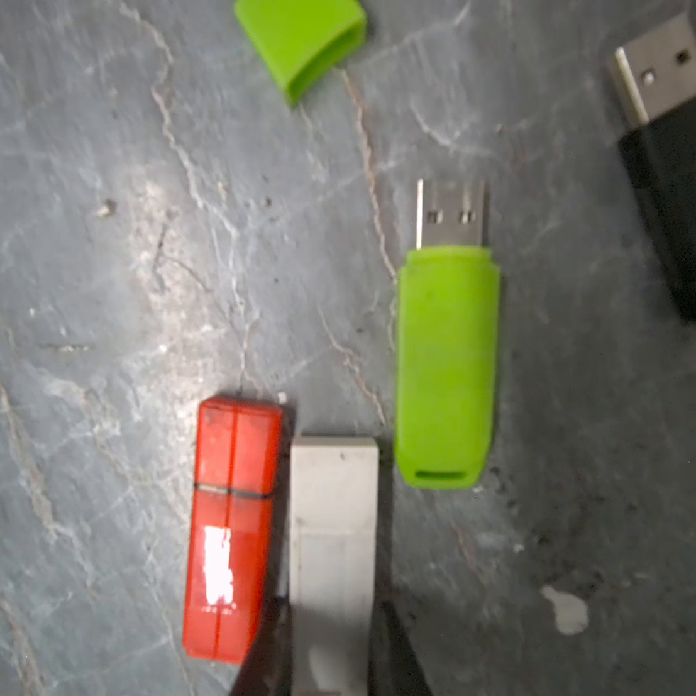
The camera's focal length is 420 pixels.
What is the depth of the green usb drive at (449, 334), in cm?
7.6
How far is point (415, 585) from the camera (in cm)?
9.8
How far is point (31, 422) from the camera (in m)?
0.097
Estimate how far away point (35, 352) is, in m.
0.094
